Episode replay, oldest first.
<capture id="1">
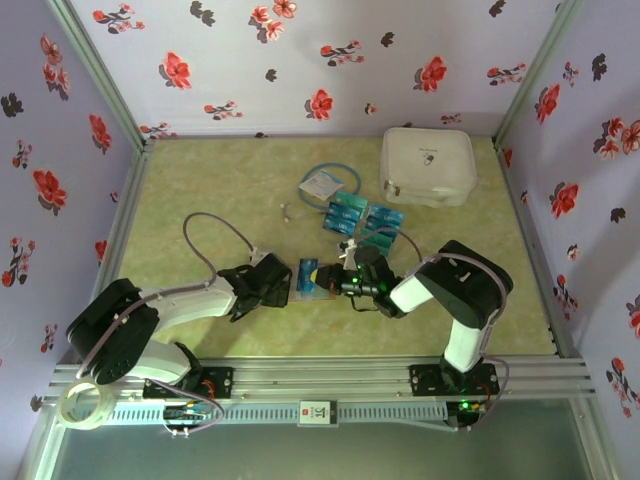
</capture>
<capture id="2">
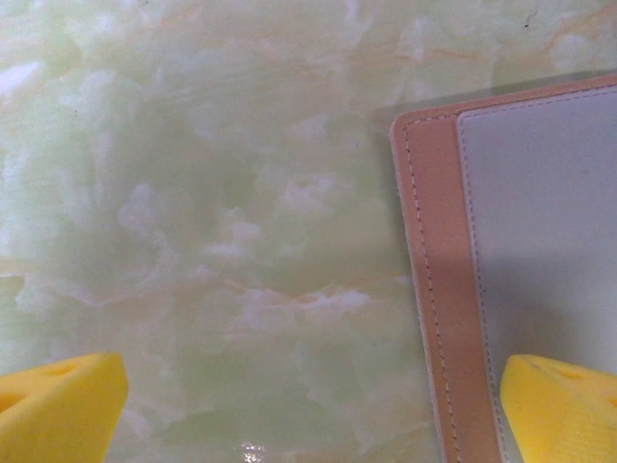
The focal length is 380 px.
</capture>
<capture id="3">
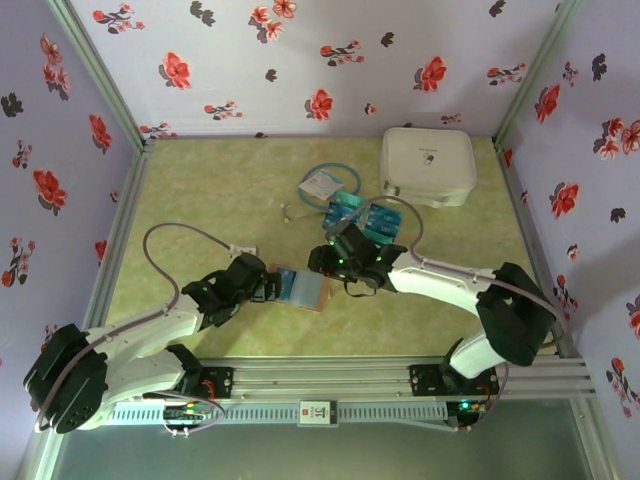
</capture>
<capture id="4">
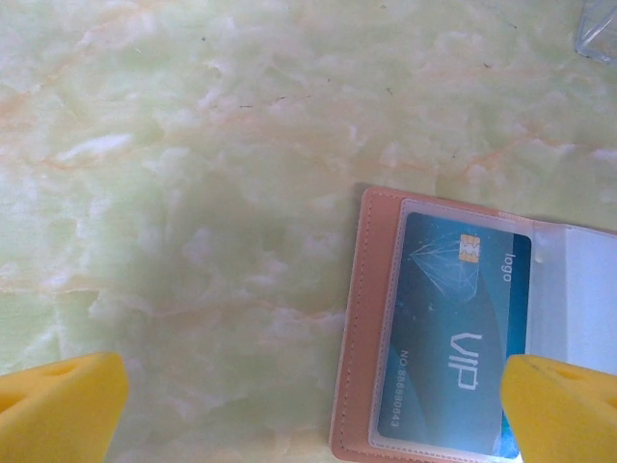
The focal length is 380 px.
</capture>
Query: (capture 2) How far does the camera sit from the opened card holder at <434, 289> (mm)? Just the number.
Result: 100
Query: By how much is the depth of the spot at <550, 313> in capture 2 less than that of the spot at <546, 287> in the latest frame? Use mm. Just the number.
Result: 60
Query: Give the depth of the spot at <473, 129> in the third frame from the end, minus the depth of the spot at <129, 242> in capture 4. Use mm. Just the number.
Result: -53
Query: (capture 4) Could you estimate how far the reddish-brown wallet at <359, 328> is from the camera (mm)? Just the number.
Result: 151
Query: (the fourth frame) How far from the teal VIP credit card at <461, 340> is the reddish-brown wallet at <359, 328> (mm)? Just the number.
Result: 40
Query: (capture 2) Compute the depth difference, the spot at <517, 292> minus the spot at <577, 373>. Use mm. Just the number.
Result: 21
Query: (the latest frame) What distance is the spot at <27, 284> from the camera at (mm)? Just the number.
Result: 145
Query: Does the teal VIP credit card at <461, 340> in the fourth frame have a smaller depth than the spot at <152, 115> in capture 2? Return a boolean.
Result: False
